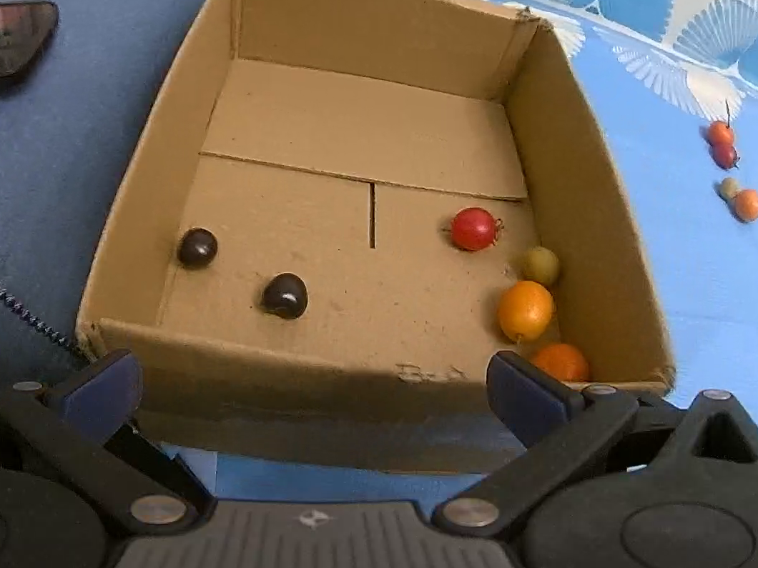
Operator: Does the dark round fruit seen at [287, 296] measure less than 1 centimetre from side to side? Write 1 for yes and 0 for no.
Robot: 0
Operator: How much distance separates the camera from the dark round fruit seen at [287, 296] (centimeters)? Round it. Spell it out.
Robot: thirty-one centimetres
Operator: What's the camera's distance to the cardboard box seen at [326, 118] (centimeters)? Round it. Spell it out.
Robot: forty-four centimetres
